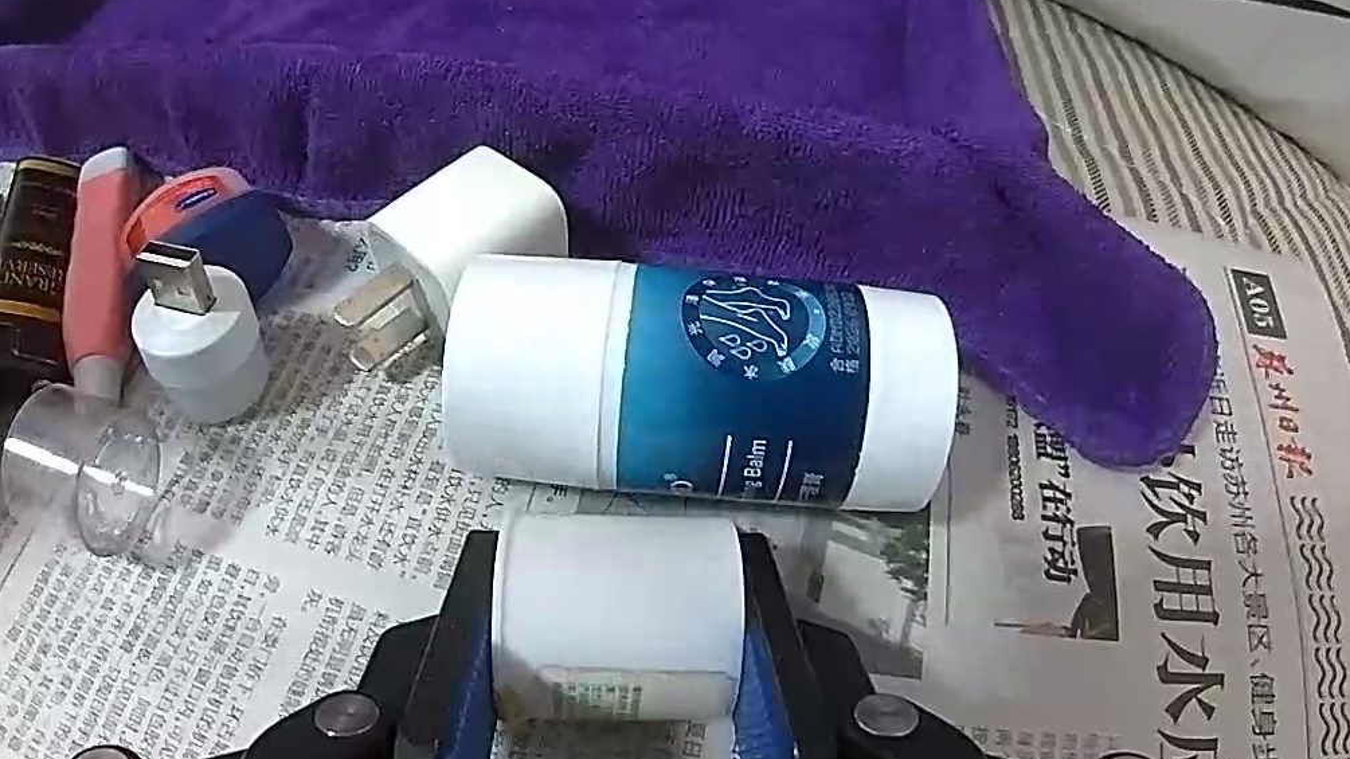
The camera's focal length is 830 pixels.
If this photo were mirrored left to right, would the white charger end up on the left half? No.
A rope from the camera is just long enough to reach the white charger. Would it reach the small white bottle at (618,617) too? Yes.
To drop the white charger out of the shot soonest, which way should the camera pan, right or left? Right.
